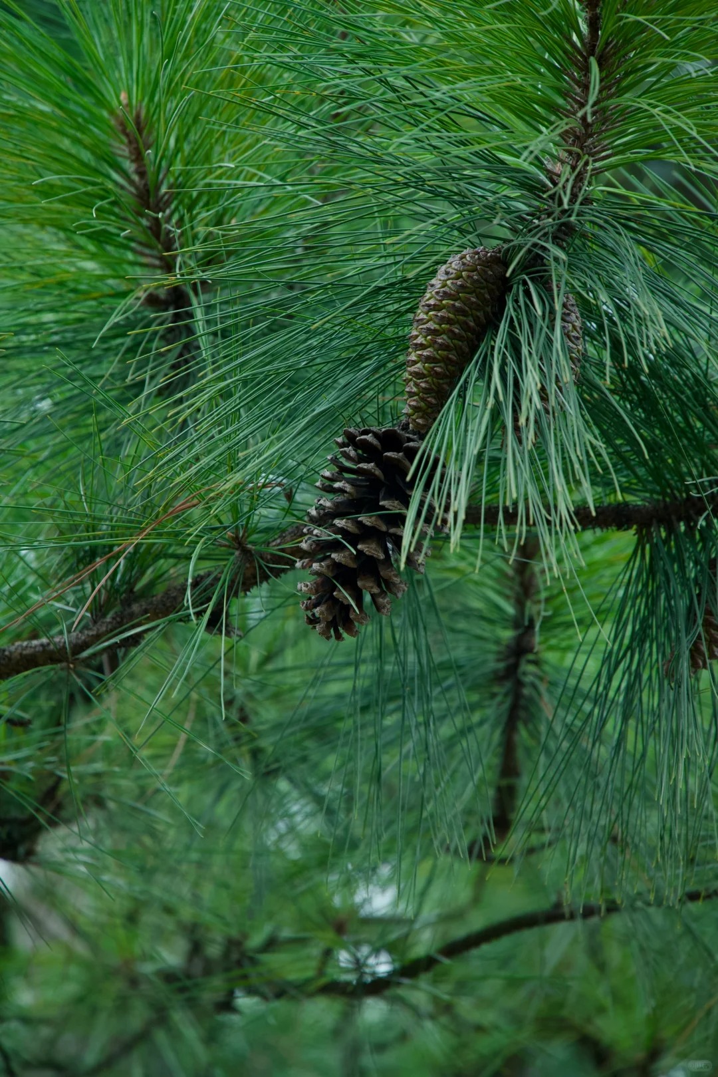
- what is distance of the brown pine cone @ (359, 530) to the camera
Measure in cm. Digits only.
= 72.5
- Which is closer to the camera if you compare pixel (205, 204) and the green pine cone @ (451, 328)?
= green pine cone @ (451, 328)
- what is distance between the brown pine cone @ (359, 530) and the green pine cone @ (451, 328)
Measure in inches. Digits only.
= 4.1
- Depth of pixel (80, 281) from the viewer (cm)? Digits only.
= 91.5
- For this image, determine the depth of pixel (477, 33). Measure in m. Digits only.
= 0.677
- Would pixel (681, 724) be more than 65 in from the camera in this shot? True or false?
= False
